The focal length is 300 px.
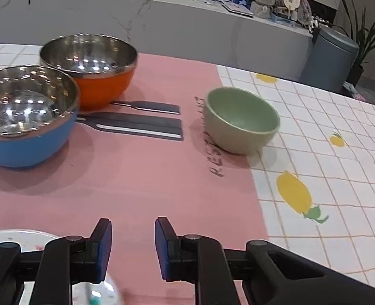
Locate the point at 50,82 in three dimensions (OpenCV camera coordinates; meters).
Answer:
(-0.142, -0.075, 0.290)

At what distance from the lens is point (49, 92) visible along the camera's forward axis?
290mm

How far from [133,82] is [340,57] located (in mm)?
1309

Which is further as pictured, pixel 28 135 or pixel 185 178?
pixel 185 178

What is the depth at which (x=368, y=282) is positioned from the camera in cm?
26.3

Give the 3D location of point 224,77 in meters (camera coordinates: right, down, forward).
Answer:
(0.068, -0.132, 0.524)

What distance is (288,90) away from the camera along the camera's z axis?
554 millimetres

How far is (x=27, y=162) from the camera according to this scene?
0.246 metres

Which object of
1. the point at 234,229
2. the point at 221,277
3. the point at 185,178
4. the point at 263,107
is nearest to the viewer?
the point at 221,277

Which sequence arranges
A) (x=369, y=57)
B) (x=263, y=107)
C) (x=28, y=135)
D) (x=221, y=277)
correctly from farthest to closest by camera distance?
1. (x=369, y=57)
2. (x=263, y=107)
3. (x=28, y=135)
4. (x=221, y=277)

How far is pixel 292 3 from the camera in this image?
1.504 meters

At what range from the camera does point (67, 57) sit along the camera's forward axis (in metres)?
0.362

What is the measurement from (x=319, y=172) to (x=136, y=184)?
0.815 ft

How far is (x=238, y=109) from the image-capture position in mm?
390

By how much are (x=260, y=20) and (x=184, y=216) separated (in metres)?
1.432

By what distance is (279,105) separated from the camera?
0.498 meters

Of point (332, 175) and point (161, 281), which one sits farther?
point (332, 175)

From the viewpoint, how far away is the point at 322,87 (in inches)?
58.76

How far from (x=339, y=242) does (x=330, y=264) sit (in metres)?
0.035

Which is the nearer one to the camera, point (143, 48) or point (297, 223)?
point (297, 223)

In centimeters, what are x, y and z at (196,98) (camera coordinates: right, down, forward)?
(1.5, -8.0, 44.7)

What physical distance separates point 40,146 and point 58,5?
129.4 centimetres

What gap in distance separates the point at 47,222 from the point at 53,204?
0.80 inches
